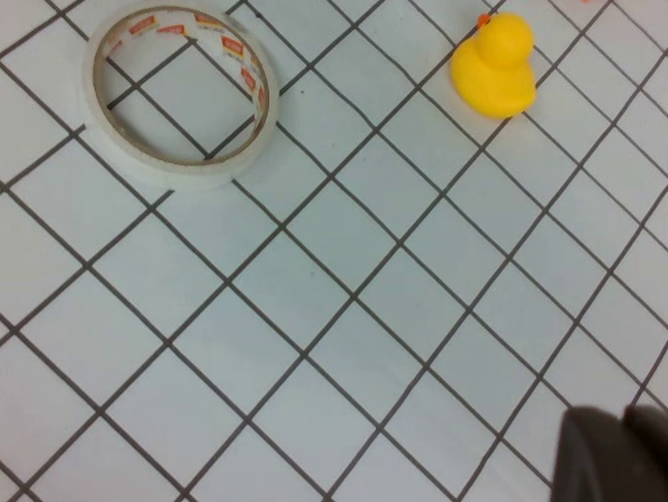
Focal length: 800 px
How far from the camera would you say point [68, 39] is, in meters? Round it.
0.37 meters
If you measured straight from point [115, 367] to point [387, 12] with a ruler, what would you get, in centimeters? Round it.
24 centimeters
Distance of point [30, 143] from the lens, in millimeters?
347 millimeters
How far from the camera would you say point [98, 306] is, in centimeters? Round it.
34 centimeters
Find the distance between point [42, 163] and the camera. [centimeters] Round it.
35 centimeters
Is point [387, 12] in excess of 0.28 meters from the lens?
yep
